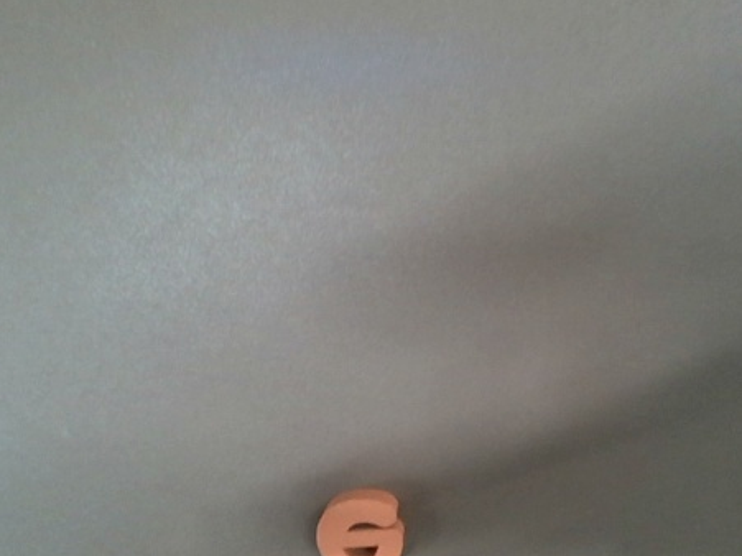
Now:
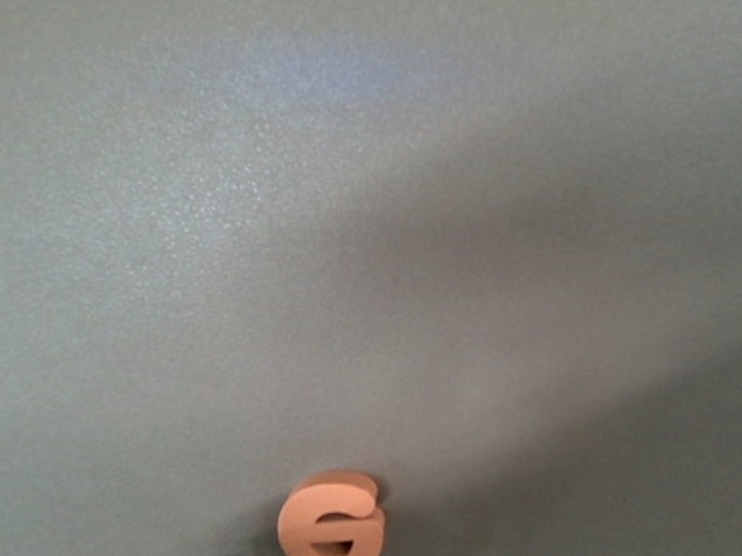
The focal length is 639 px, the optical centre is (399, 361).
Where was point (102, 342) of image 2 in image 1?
[174, 383]
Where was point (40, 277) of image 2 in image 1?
[125, 330]
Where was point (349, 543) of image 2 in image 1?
[374, 548]
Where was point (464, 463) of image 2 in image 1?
[469, 482]
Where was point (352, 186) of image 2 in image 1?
[378, 260]
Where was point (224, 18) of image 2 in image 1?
[277, 130]
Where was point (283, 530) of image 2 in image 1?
[321, 537]
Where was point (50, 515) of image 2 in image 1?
[127, 524]
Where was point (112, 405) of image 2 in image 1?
[181, 434]
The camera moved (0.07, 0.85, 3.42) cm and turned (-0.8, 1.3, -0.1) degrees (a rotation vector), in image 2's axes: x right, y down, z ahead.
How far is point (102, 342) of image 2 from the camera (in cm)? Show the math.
In image 1: (174, 383)
Lens distortion: small
Without the rotation = (174, 383) rotated by (0.8, -1.3, 0.1) degrees = (158, 374)
Parallax in x = 158 - 102 = 56 px
Pixels from centre = 158 - 399 = -241 px
Depth = (focal length · move right - pixels from centre · move ahead) / parallax = (639 · 0.07 - (-241) · 3.42) / 56 = (44.73 - (-824.22)) / 56 = 868.95 / 56 = 15.5 cm
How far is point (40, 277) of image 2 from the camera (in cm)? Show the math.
In image 1: (125, 330)
Lens distortion: small
Without the rotation = (125, 330) rotated by (0.8, -1.3, 0.1) degrees = (108, 320)
Parallax in x = 108 - 40 = 68 px
Pixels from centre = 108 - 399 = -291 px
Depth = (focal length · move right - pixels from centre · move ahead) / parallax = (639 · 0.07 - (-291) · 3.42) / 68 = (44.73 - (-995.22)) / 68 = 1039.95 / 68 = 15.3 cm
